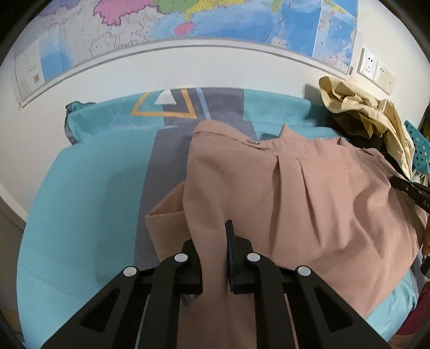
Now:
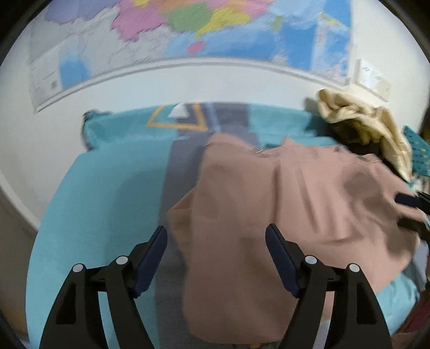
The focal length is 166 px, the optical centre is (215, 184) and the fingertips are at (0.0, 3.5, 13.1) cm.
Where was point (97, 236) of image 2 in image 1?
[79, 244]
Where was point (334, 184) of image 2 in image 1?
[339, 183]
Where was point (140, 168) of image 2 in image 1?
[122, 162]
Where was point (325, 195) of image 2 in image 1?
[329, 196]
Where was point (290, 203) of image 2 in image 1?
[291, 205]
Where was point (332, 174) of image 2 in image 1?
[336, 171]
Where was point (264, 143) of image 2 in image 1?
[260, 133]
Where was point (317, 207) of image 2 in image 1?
[320, 209]
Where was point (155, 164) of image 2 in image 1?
[138, 157]
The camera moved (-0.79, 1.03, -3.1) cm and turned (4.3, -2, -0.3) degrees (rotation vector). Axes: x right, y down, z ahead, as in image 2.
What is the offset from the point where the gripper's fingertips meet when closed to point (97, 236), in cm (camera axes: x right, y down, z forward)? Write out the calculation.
Match in image 1: (79, 244)
Lens distortion: too large to triangulate
Depth ≈ 15.9 cm
Right of the camera ≈ -14.4 cm
Down from the camera ≈ 6.4 cm
From the fingertips = (right, down, depth) − fingertips = (-14.4, 6.4, 15.9) − (0.0, 3.5, 13.1) = (-14.4, 2.9, 2.8) cm
Between the fingers? no
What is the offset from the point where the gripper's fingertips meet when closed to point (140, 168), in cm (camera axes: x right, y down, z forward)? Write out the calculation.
Match in image 1: (122, 162)
Lens distortion: too large to triangulate
Depth ≈ 25.4 cm
Right of the camera ≈ -12.3 cm
Down from the camera ≈ -2.7 cm
From the fingertips = (right, down, depth) − fingertips = (-12.3, -2.7, 25.4) − (0.0, 3.5, 13.1) = (-12.3, -6.2, 12.3) cm
Between the fingers? no
